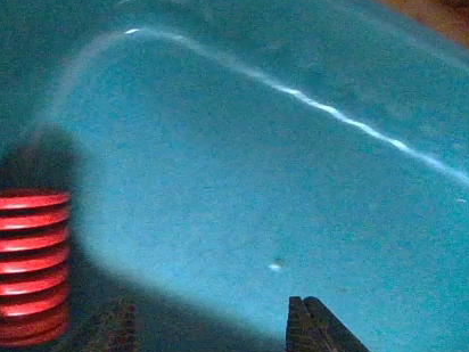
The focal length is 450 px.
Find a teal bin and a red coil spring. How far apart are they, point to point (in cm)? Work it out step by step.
Teal bin: at (261, 138), depth: about 18.0 cm
Red coil spring: at (25, 246), depth: about 14.8 cm
Difference in the image plane: about 9.1 cm
Depth difference = 18.0 - 14.8 = 3.2 cm
Straight-line distance = sqrt(difference in the image plane^2 + depth difference^2) = sqrt(9.1^2 + 3.2^2) = 9.6 cm
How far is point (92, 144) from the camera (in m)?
0.176
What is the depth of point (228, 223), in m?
0.180
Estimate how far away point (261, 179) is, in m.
0.181
